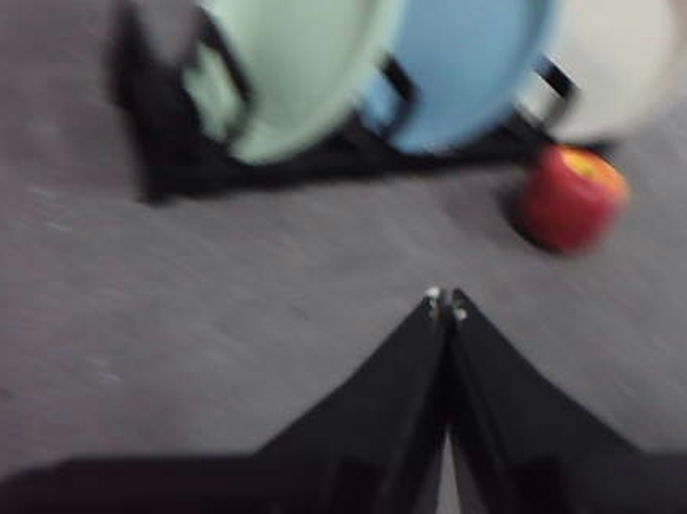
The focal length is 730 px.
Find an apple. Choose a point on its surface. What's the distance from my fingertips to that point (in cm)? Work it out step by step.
Where the fingertips would meet: at (445, 315), depth ≈ 13.3 cm
Apple: at (574, 194), depth ≈ 50.9 cm
Forward = object depth - fingertip depth = 50.9 - 13.3 = 37.6 cm
Right of the fingertips ≈ 9.0 cm
Down from the fingertips ≈ -0.8 cm
Total distance = √(forward² + right² + down²) = √(37.6² + 9.0² + (-0.8)²) = 38.7 cm
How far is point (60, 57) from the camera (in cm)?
53.4
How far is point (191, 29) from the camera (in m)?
0.621
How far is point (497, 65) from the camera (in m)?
0.525
